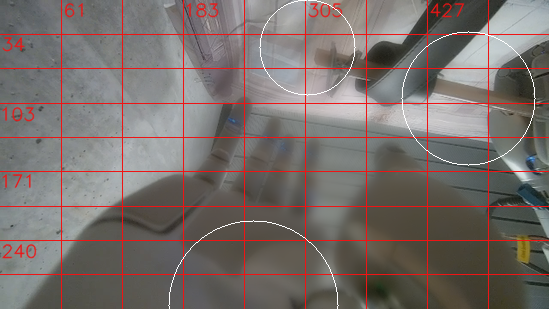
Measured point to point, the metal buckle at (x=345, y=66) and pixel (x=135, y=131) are 68 cm apart.
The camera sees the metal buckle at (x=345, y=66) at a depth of 21 cm.
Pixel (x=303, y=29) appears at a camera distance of 53 cm.
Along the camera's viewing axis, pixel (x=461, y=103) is 68 cm out.
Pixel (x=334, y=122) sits 169 cm from the camera.
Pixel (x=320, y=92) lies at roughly 66 cm from the camera.
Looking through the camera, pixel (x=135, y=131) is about 62 cm away.
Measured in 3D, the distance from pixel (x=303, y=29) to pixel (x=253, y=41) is 16 cm.
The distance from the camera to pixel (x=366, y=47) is 50 cm.
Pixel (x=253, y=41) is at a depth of 60 cm.
